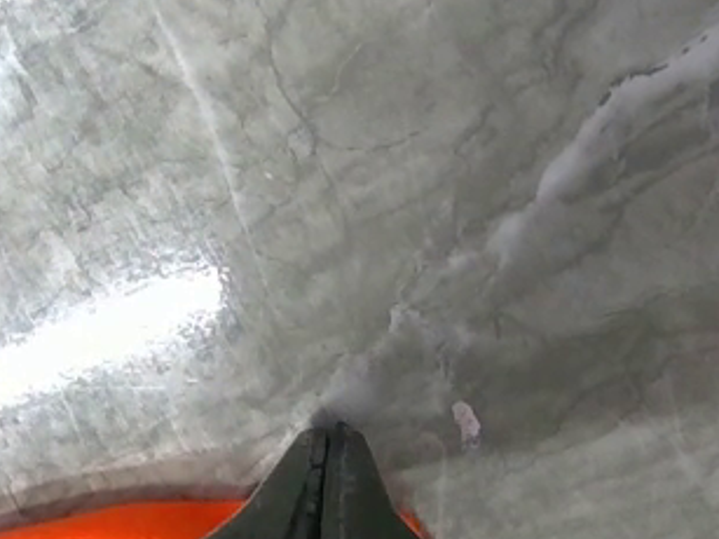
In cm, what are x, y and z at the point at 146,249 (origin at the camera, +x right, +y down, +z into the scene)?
(-3.1, -0.3, 13.5)

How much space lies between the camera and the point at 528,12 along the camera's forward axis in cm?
11.9

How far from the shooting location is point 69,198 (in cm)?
13.2

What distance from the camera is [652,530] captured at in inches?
6.05

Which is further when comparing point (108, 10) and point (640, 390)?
point (640, 390)

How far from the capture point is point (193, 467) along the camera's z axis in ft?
0.497

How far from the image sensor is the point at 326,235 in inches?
5.24

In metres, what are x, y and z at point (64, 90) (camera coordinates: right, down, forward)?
(-0.040, -0.024, 0.126)

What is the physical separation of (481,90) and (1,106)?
65 mm

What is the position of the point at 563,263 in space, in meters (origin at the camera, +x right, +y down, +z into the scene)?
(0.029, -0.001, 0.134)

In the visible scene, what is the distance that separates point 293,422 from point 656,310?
0.193 feet

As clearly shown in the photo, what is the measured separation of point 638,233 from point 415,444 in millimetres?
48

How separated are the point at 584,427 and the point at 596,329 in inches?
0.70

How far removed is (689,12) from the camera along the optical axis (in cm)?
11.8

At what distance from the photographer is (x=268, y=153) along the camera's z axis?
0.421 feet

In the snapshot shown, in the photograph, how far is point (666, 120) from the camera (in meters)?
0.124

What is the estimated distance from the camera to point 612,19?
0.119m

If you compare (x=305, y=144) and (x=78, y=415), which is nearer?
(x=305, y=144)

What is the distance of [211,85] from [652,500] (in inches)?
3.80

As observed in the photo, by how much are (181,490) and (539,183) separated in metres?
0.078
